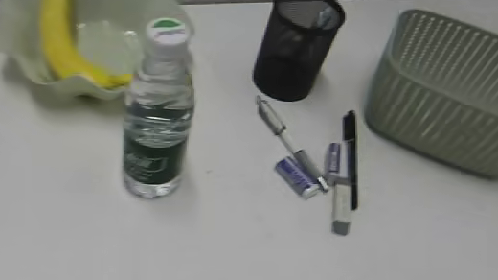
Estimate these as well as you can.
Question: A gripper sweeps horizontally across the image from the right edge to the left edge. Which does it pass first, the banana or the bottle at pixel (161, 94)?
Answer: the bottle

Question: Putting the bottle at pixel (161, 94) into the spot the banana currently occupies means moving it which way in the image, right or left?
Answer: left

